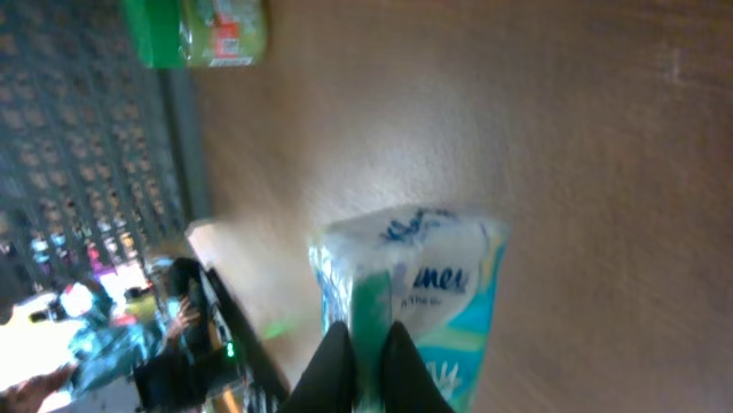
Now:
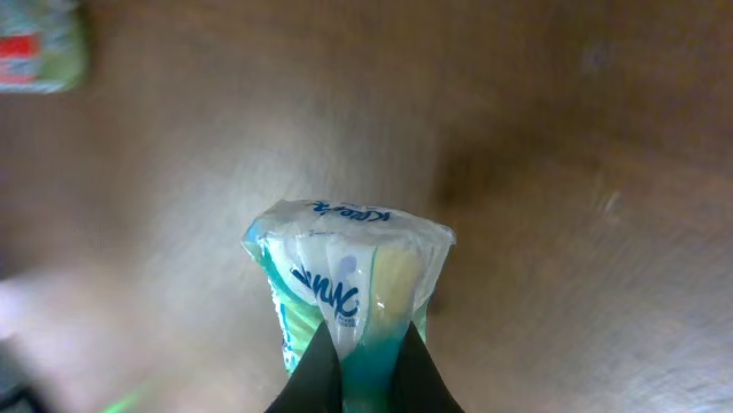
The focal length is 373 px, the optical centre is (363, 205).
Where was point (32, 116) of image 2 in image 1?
[233, 88]
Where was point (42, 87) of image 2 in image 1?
[243, 60]
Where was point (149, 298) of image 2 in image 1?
[305, 221]
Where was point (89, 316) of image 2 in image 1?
[265, 239]
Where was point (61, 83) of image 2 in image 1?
[252, 56]
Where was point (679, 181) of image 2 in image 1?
out of view
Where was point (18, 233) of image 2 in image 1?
[222, 180]
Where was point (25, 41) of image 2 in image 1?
[234, 26]
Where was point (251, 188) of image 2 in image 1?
[378, 119]
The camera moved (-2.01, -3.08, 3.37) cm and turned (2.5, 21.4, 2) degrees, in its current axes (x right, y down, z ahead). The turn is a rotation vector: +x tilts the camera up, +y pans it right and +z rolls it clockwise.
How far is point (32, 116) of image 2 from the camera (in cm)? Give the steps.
Same point in image 1: (233, 88)
Lens distortion: small
Without the rotation = (233, 88) rotated by (-2.5, -21.4, -2) degrees = (42, 88)
Shift in y = 88 − 116 = -28 px
Pixels from centre = 88 − 205 = -117 px
Depth = (focal length × move down − pixels from centre × move ahead) / shift = (373 × (-3.08) − (-117) × 3.37) / (-28) = (-1148.84 − (-394.29)) / (-28) = -754.55 / (-28) = 26.9 cm
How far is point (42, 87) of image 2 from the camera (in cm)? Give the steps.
Same point in image 1: (243, 60)
Lens distortion: small
Without the rotation = (243, 60) rotated by (-2.5, -21.4, -2) degrees = (56, 56)
Shift in y = 56 − 87 = -31 px
Pixels from centre = 56 − 205 = -149 px
Depth = (focal length × move down − pixels from centre × move ahead) / shift = (373 × (-3.08) − (-149) × 3.37) / (-31) = (-1148.84 − (-502.13)) / (-31) = -646.71 / (-31) = 20.9 cm
